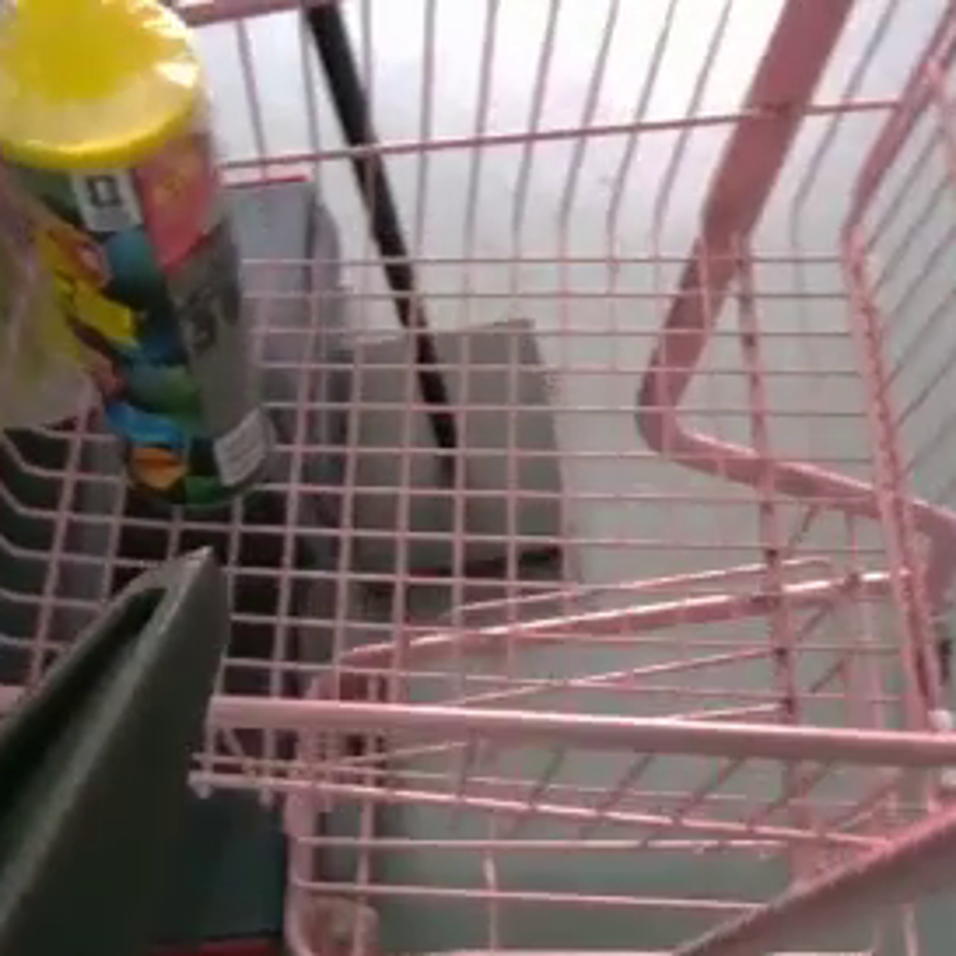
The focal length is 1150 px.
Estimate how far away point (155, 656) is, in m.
0.102
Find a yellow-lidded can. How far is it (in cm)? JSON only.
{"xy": [75, 68], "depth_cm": 33.4}
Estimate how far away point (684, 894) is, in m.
1.054
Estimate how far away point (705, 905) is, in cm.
104.2
